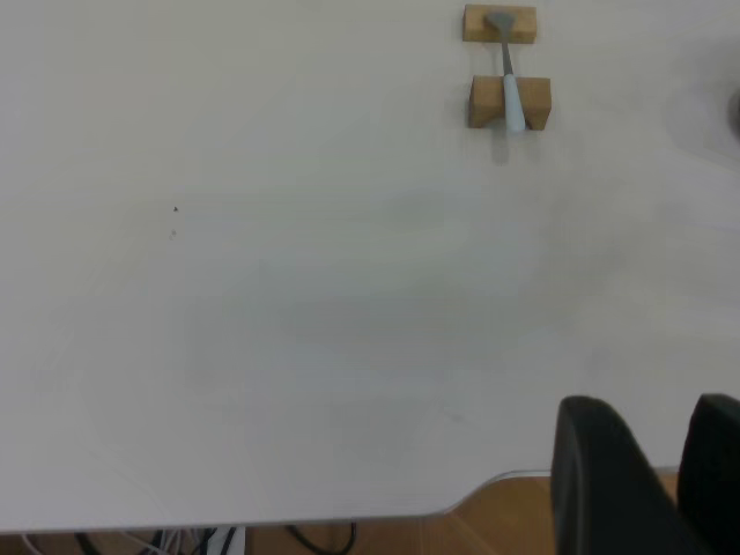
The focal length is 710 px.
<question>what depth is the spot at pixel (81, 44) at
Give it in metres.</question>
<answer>approximately 0.626 m</answer>
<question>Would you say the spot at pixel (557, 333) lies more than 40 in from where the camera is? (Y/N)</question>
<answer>N</answer>
